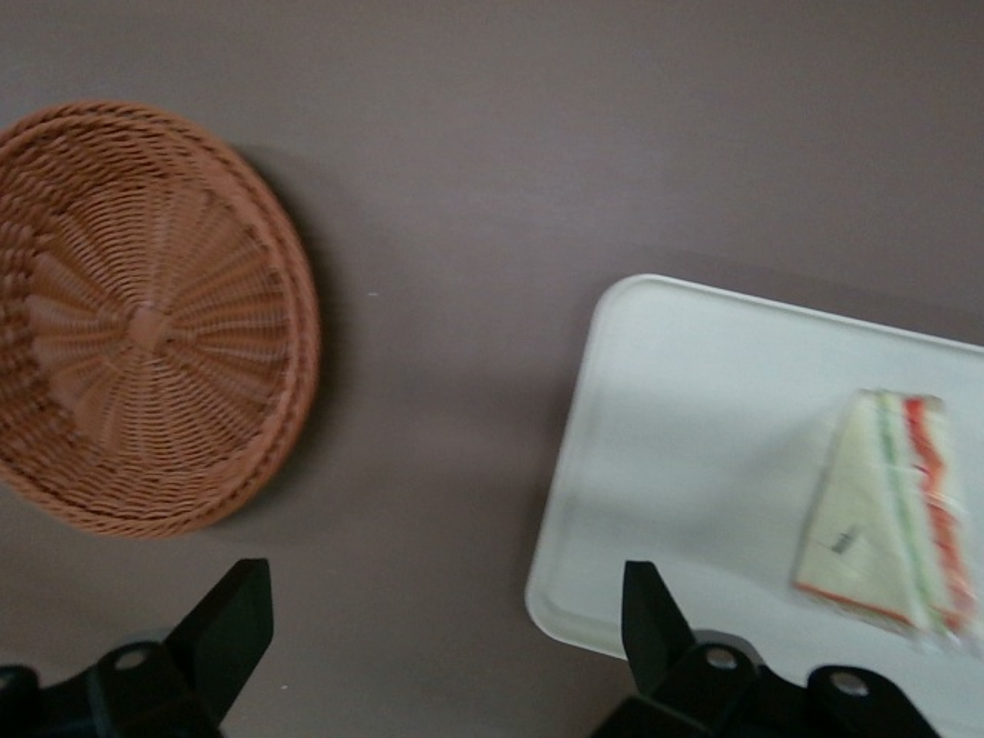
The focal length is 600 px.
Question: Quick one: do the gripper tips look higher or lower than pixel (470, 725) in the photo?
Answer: Higher.

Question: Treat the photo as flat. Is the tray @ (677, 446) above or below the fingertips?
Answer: Above.

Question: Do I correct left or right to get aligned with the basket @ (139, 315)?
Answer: left

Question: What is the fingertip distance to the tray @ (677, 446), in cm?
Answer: 27.1

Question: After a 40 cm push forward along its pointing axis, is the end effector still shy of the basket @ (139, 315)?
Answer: No.

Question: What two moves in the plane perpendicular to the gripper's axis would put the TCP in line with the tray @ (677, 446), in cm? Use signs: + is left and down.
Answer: -13.5, 3.3

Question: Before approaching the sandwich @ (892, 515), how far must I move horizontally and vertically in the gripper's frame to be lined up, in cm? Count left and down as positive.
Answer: -26.6, 7.1

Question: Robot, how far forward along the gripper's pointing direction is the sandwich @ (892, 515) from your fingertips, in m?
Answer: 0.203

